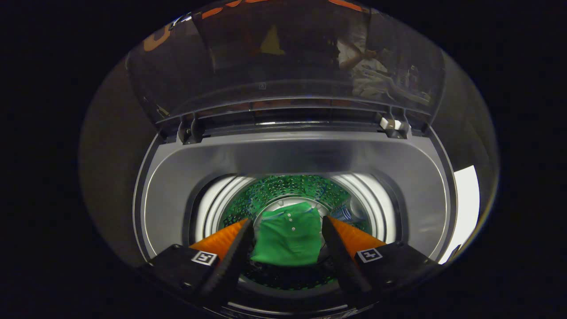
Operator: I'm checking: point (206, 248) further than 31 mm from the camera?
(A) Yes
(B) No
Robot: (A) Yes
